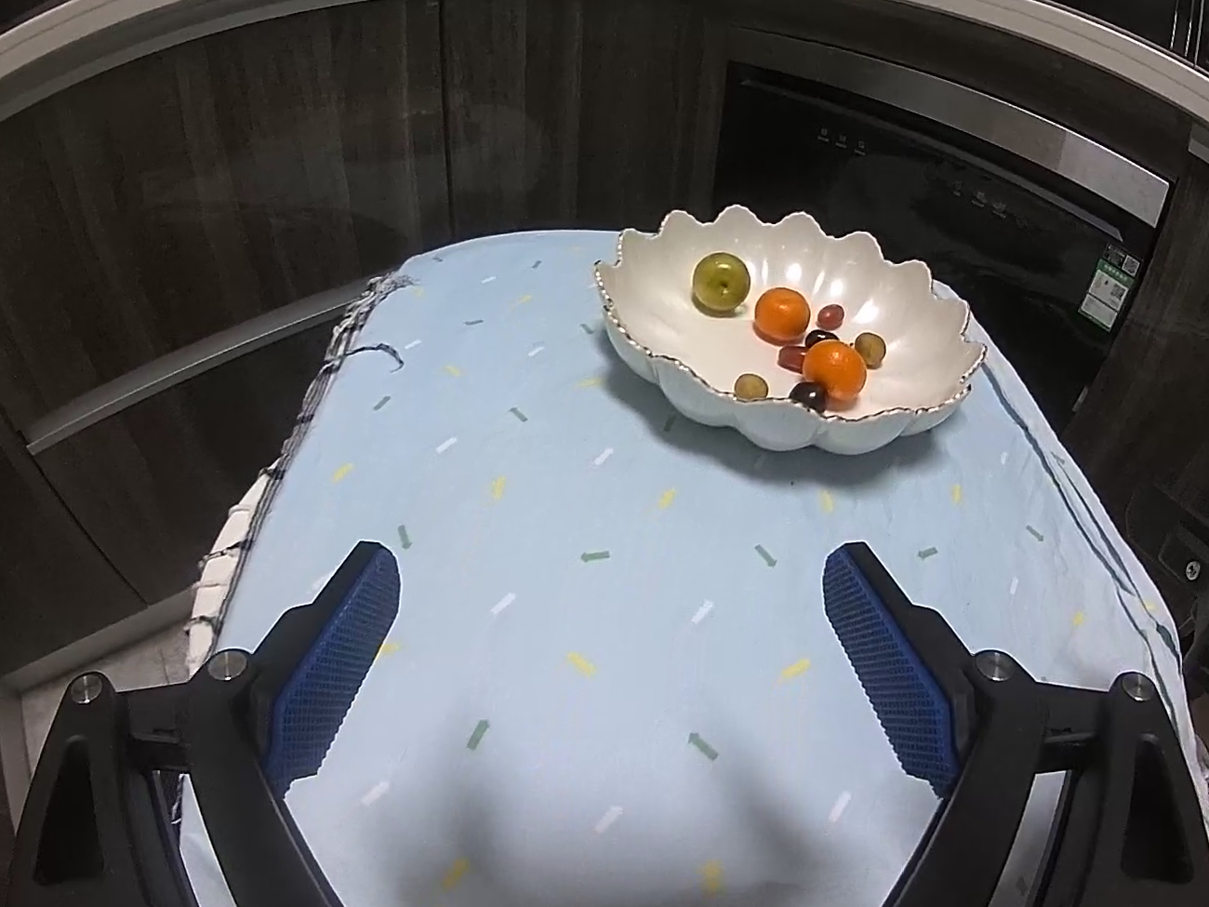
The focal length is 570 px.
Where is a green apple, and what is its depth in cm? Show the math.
Location: (723, 280)
Edges: (721, 252), (721, 313)
Size in pixels = 313 − 252 = 61 px
Actual size ≈ 5.0 cm
Depth = focal length × actual size / size in pixels = 570 × 5.0 / 61 = 46.7 cm
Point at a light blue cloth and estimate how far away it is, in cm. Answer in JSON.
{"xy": [609, 742], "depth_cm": 21.0}
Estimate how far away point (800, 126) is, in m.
0.66
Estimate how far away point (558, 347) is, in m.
0.43
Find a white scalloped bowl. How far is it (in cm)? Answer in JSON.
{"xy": [940, 348], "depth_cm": 38.3}
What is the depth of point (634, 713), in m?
0.22
